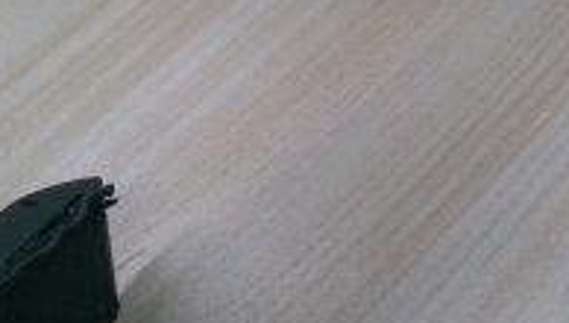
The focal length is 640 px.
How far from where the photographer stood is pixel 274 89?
12.1 centimetres

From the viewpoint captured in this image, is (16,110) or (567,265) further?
(16,110)

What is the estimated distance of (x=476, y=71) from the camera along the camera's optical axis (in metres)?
0.120

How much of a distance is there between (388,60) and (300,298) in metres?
0.050

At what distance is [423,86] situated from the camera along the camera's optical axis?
4.68 inches

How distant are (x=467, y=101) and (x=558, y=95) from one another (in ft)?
0.057

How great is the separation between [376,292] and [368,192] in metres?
0.018

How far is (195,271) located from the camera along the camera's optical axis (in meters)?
0.104

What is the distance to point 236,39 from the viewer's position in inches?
5.00

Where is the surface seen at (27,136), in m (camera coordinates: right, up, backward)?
(-0.046, 0.004, -0.119)

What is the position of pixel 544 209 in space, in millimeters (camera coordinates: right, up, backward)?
(44, -8, -105)

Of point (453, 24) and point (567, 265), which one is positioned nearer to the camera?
point (567, 265)

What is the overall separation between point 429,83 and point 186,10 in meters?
0.051

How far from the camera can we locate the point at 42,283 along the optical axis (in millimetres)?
74

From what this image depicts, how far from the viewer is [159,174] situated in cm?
11.3

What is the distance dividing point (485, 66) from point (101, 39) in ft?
0.247

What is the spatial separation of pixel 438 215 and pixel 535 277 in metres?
0.018

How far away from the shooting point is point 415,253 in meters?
0.103

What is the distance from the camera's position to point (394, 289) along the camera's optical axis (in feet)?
0.330

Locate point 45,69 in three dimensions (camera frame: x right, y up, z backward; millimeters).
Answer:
(-46, 18, -126)
